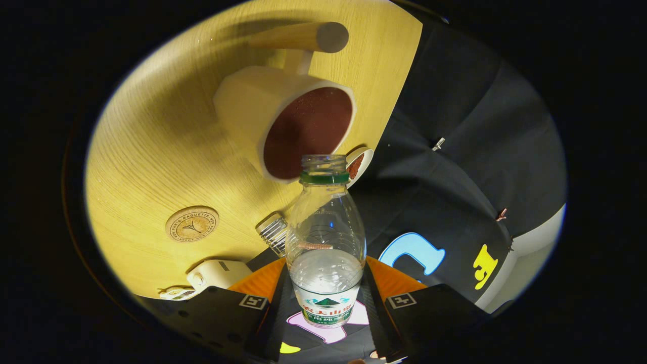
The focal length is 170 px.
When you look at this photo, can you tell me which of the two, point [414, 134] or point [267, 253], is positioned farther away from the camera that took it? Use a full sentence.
Between point [267, 253] and point [414, 134], the one that lies farther from the camera is point [414, 134].
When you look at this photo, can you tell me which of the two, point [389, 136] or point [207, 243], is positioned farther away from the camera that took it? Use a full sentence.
Between point [207, 243] and point [389, 136], the one that lies farther from the camera is point [389, 136].
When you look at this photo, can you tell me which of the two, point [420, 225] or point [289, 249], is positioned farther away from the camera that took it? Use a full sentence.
Between point [289, 249] and point [420, 225], the one that lies farther from the camera is point [420, 225].
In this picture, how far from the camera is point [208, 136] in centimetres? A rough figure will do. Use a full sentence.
Relative to the camera, point [208, 136] sits at a depth of 13 centimetres.
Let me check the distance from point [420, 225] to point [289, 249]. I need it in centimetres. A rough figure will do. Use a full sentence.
The distance of point [420, 225] from point [289, 249] is about 70 centimetres.
